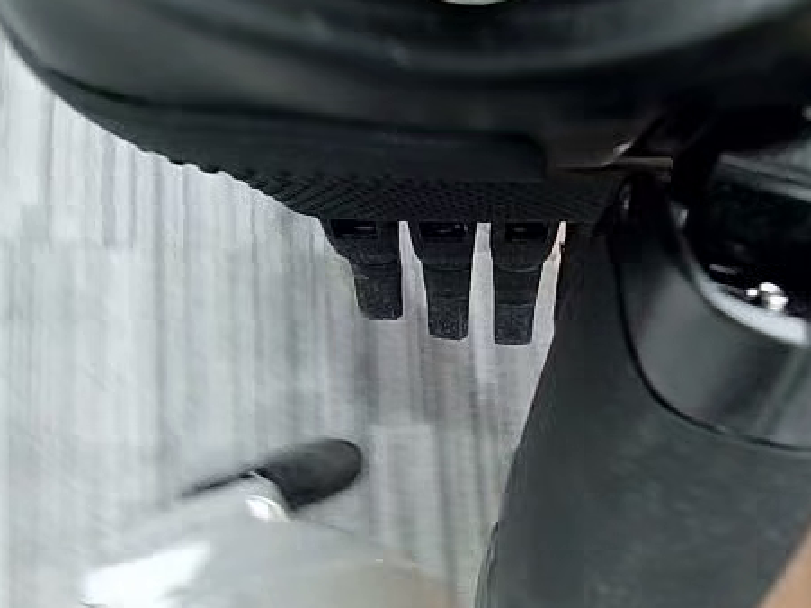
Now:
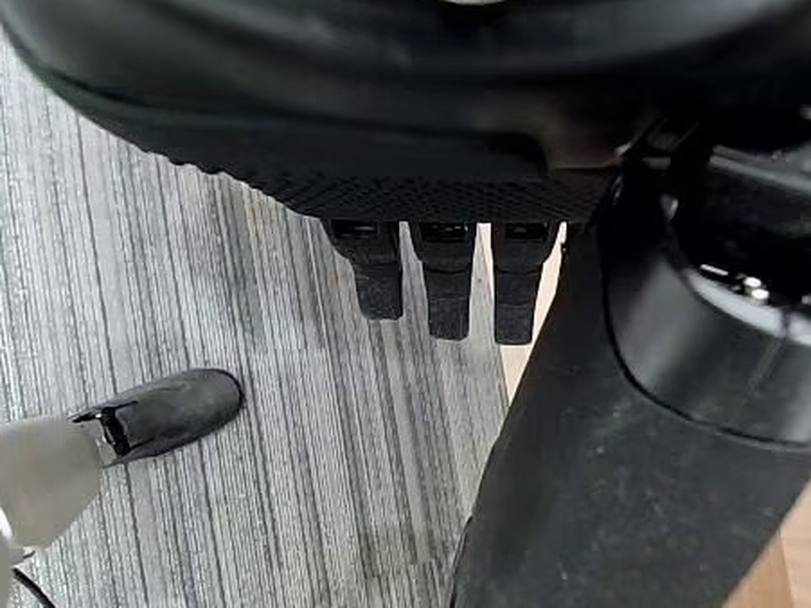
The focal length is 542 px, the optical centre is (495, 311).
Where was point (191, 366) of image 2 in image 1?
[323, 434]
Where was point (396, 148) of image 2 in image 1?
on the gripper
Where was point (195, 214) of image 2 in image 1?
[339, 304]
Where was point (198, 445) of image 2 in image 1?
[322, 505]
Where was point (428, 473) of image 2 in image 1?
hidden
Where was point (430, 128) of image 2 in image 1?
on the gripper
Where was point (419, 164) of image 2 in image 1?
on the gripper
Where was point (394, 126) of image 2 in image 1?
on the gripper
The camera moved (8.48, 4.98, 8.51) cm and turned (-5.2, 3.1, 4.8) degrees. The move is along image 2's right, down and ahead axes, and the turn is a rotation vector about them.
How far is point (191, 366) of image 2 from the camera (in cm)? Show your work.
In image 1: (323, 434)
Lens distortion: small
Corrected for the turn = (323, 434) rotated by (5.2, -3.1, -4.8) degrees = (302, 400)
Parallax in x = 302 − 191 = 111 px
Pixels from centre = 302 − 495 = -193 px
Depth = (focal length × move right − pixels from centre × move ahead) / parallax = (542 × 8.48 − (-193) × 8.51) / 111 = (4596.16 − (-1642.43)) / 111 = 6238.59 / 111 = 56.2 cm
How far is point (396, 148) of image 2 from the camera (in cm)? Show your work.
In image 1: it moves with the camera, so can't triangulate
Estimated depth ≈ 6.8 cm
